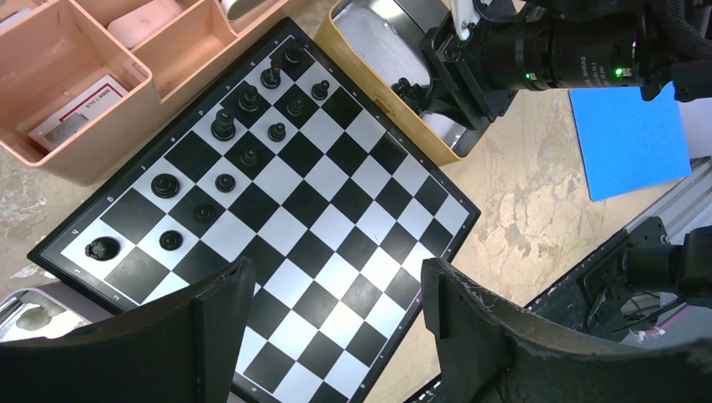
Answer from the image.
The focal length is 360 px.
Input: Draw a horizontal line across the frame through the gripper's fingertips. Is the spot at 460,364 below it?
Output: yes
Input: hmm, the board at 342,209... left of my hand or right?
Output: left
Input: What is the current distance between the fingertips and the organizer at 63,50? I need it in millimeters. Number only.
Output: 245
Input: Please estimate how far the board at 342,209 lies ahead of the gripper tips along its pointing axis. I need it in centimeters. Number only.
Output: 14.2
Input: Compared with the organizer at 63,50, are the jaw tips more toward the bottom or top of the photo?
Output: bottom
